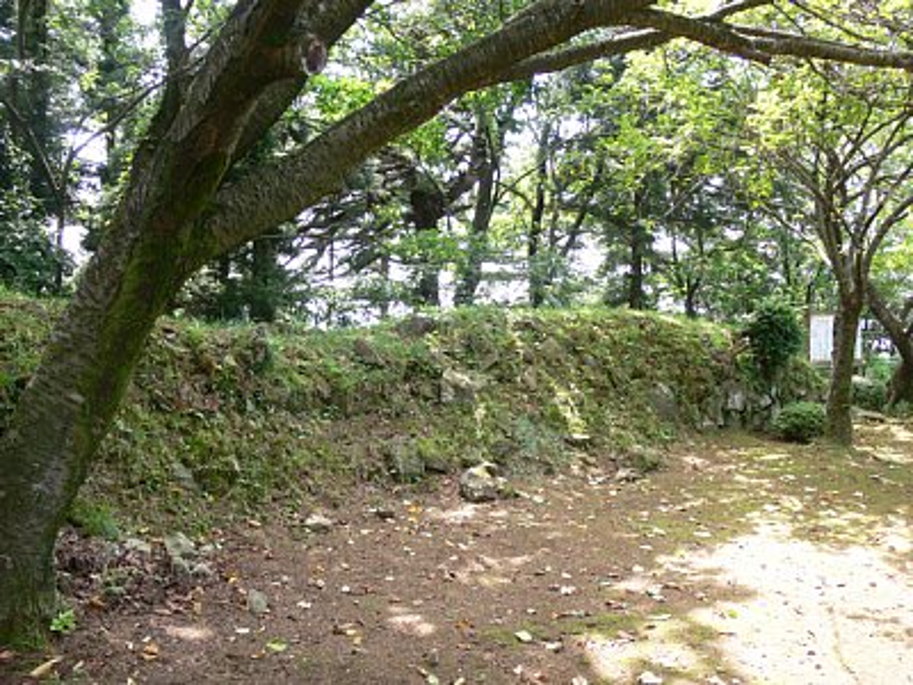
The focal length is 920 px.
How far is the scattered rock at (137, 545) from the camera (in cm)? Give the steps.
Endpoints: (124, 542), (151, 548)
True size ≈ 17.6 cm
Size in the image = √((151 - 124)² + (548 - 542)²) = 28 px
Depth = focal length × true size / size in the image = 920 × 17.6 / 28 = 578.3 cm
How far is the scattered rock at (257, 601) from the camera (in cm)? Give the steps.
Endpoints: (257, 590), (257, 614)
True size ≈ 12.6 cm
Size in the image = 614 - 590 = 24 px
Depth = focal length × true size / size in the image = 920 × 12.6 / 24 = 483.0 cm
